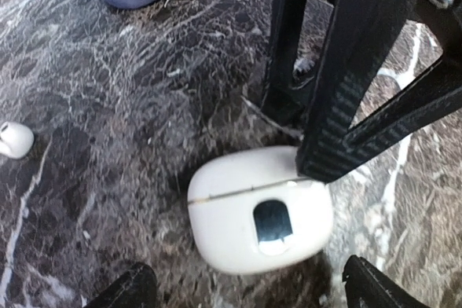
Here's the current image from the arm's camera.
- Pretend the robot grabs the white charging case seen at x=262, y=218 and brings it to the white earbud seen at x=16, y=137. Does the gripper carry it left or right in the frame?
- left
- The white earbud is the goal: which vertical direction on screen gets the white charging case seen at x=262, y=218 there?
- up
